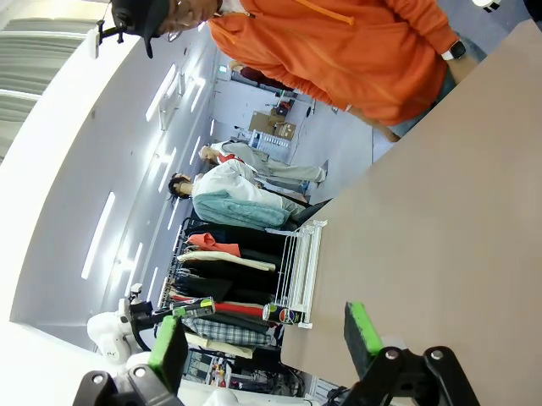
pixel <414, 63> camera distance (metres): 0.61
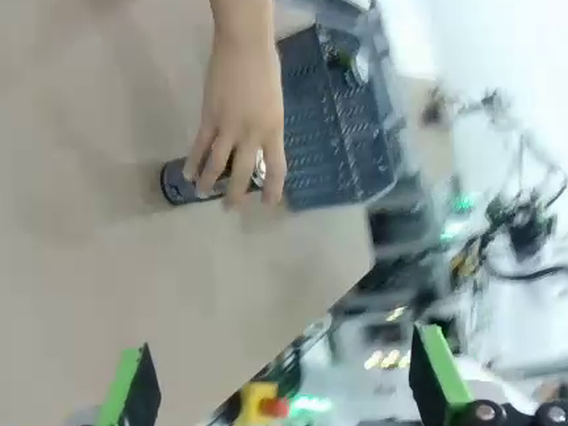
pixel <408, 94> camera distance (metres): 2.36
